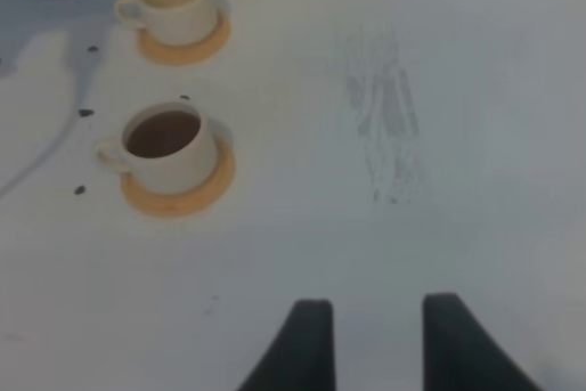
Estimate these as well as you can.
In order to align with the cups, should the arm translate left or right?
Left

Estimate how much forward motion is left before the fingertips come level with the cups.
29.6 centimetres

